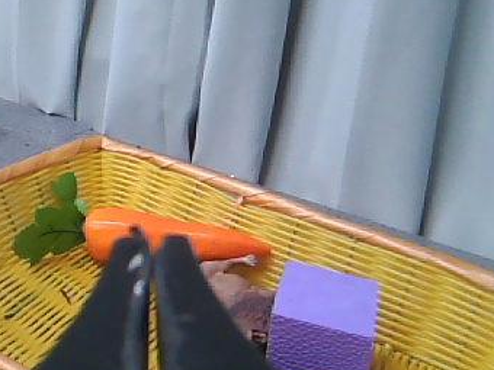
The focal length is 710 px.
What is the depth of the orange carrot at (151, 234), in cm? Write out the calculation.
Physical span ≈ 12.3 cm
Opposite edges: (84, 234), (247, 234)
Apparent span = 247 - 84 = 163 px
Distance from the camera = focal length * physical span / apparent span = 710 * 12.3 / 163 = 53.6 cm
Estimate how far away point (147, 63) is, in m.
0.756
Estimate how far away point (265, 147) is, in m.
0.756
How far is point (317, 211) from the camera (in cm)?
53.5
